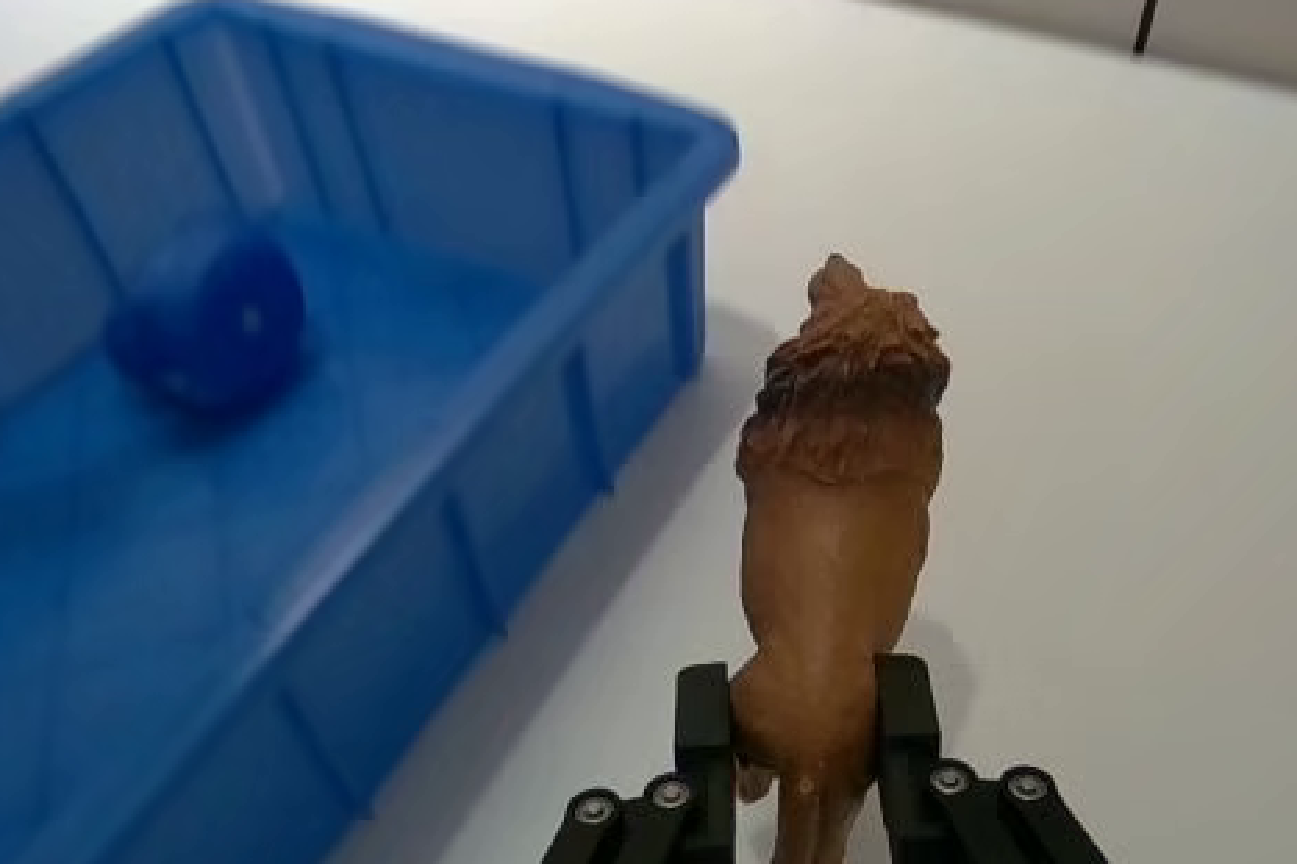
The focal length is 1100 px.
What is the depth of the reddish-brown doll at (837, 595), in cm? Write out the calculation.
Actual size ≈ 2.7 cm
Edge pixels: (739, 578), (909, 608)
Apparent size = √((909 - 739)² + (608 - 578)²) = 173 px
Distance = focal length · actual size / apparent size = 1100 · 2.7 / 173 = 17.2 cm
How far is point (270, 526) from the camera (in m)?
0.271
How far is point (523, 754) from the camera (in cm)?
23.2
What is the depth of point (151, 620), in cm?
25.1
